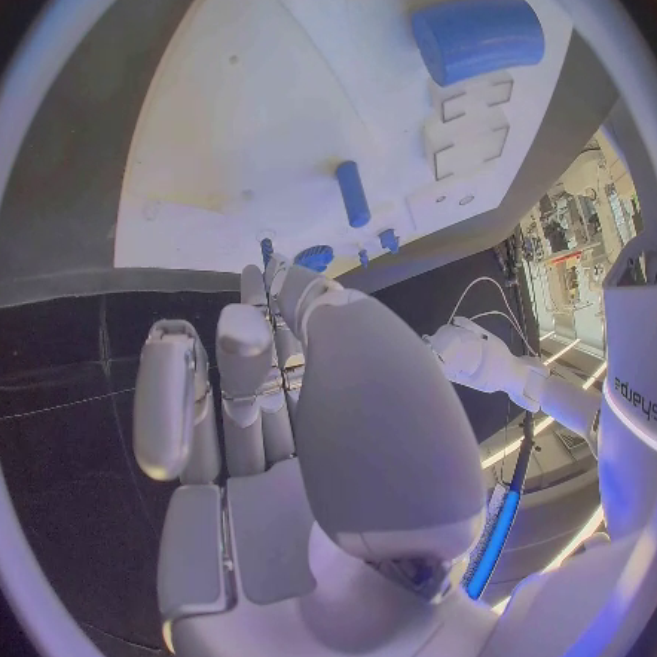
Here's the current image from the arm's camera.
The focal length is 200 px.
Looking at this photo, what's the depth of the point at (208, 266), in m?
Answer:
0.223 m
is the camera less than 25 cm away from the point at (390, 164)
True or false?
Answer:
true
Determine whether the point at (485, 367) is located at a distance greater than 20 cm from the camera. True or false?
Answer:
true
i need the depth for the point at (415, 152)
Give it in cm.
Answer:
14.0 cm
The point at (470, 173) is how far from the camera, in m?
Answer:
0.167 m
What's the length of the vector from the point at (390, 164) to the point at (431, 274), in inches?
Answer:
26.8 in
